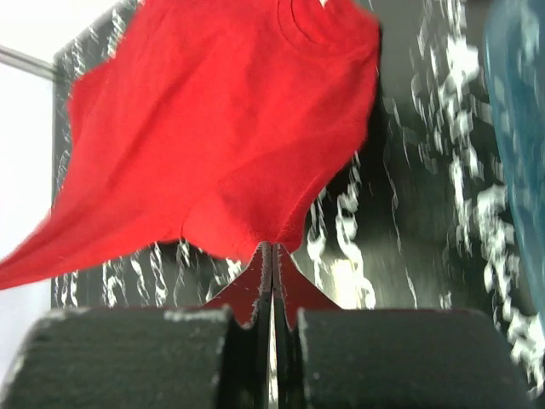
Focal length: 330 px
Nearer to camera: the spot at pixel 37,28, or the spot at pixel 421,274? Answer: The spot at pixel 421,274.
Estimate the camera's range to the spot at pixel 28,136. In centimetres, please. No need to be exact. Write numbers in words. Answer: Seventy-nine centimetres.
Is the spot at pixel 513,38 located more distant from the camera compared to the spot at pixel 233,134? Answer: No.
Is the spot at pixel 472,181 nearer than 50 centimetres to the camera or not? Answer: Yes.
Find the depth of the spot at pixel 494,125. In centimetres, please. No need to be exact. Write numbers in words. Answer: Thirty centimetres.
